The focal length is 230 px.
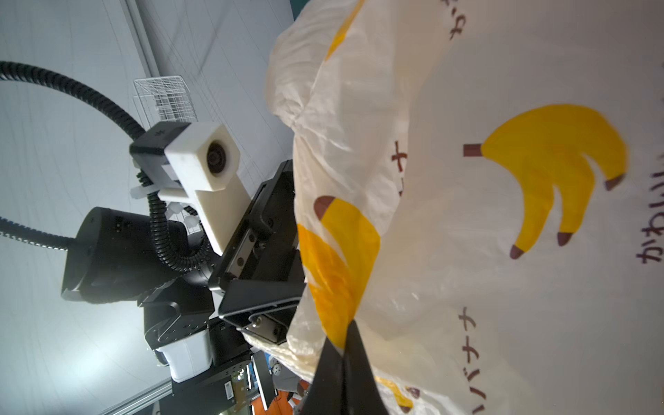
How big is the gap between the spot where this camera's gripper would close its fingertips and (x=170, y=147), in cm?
13.3

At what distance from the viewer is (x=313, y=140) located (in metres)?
0.079

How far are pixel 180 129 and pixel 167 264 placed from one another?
0.110 meters

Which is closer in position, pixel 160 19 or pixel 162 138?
pixel 162 138

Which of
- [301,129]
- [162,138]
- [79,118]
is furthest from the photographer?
[79,118]

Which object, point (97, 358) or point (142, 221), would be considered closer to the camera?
point (142, 221)

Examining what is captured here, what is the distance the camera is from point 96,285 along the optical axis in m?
0.160

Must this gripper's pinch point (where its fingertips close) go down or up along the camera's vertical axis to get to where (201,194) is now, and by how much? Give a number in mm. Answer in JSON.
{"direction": "up", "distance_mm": 55}

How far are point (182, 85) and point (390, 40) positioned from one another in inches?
30.68

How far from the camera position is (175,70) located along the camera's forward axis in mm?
665

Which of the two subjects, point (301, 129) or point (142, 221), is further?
point (142, 221)

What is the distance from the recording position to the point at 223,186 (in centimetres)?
15.0

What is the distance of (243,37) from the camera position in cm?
72.2

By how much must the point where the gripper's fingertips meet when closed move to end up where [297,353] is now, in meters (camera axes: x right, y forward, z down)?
(-0.018, 0.006, 0.012)

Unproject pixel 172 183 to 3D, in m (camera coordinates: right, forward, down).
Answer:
(-0.111, 0.152, -0.010)

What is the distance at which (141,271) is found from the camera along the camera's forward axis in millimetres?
179

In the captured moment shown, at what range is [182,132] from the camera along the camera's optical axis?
0.142 m

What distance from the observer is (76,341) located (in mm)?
627

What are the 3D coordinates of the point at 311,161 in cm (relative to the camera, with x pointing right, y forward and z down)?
(-1.0, 8.0, -1.3)

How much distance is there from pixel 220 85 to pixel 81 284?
70.8cm

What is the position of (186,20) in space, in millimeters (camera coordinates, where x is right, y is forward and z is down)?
(-444, 663, -484)

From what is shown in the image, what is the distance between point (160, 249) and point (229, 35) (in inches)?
29.85

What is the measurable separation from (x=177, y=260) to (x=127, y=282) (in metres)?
0.033

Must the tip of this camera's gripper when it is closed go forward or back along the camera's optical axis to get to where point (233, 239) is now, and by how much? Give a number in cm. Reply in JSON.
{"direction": "forward", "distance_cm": 8.1}

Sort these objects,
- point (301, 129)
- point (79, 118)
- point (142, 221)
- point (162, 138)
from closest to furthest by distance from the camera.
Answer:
1. point (301, 129)
2. point (162, 138)
3. point (142, 221)
4. point (79, 118)

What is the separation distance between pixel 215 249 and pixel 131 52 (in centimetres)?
77.7

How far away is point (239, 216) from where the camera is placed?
0.186 m
